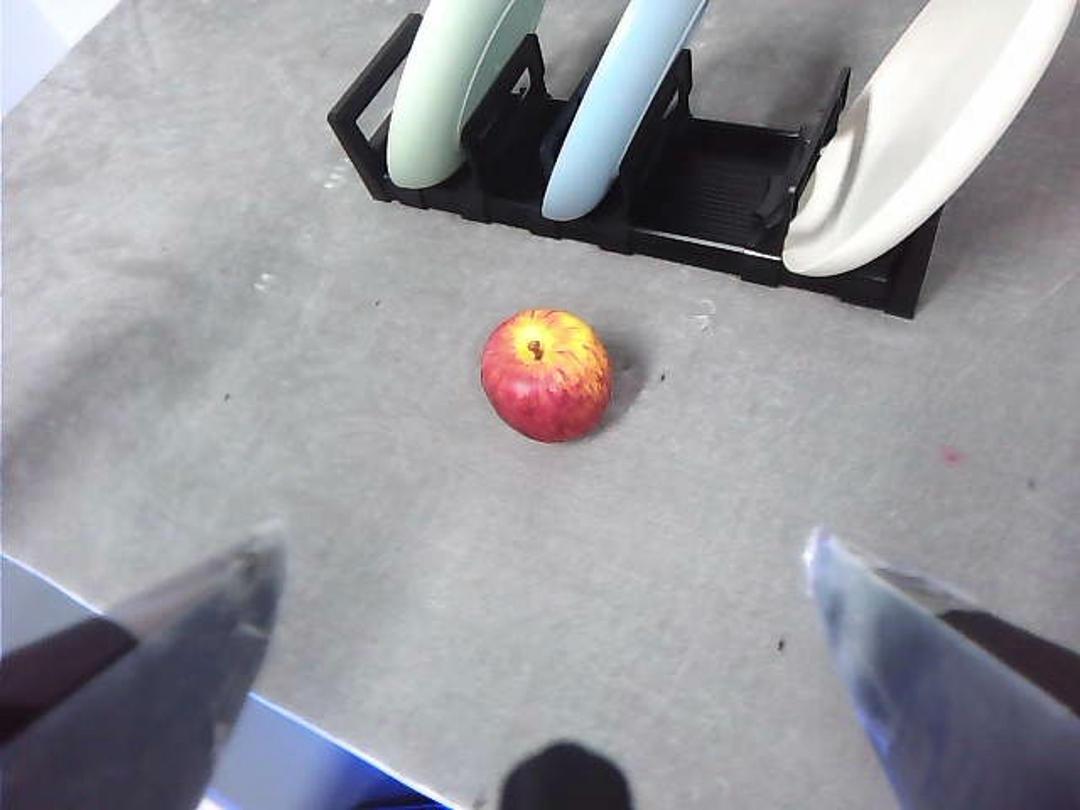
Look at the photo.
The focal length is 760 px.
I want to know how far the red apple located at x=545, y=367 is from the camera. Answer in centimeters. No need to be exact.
41
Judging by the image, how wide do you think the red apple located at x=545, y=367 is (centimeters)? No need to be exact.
7
